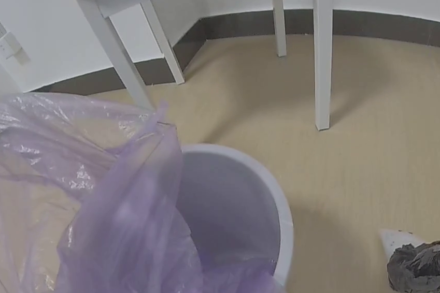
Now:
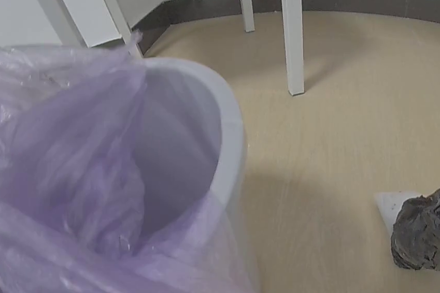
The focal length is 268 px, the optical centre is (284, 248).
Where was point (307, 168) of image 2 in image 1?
[327, 201]
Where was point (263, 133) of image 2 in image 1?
[292, 166]
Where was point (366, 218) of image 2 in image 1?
[371, 248]
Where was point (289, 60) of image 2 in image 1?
[318, 97]
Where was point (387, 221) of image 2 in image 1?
[387, 254]
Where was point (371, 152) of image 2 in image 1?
[381, 190]
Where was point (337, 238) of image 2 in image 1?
[347, 263]
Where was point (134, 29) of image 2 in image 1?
[175, 48]
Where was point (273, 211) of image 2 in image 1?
[299, 237]
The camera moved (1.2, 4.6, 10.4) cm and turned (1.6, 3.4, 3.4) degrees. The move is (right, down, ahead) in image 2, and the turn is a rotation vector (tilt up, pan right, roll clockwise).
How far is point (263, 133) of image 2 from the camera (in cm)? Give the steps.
In image 1: (292, 166)
Lens distortion: too large to triangulate
Depth ≈ 44.9 cm
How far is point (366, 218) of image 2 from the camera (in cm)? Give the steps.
In image 1: (371, 248)
Lens distortion: small
Without the rotation = (371, 248) rotated by (-1.6, -3.4, -3.4) degrees = (354, 251)
Parallax in y = 251 - 218 = 33 px
Pixels from centre = 251 - 248 = 3 px
Depth = (focal length * move down - pixels from centre * move ahead) / parallax = (268 * 4.6 - 3 * 10.4) / 33 = (1232.8 - 31.2) / 33 = 1201.6 / 33 = 36.4 cm
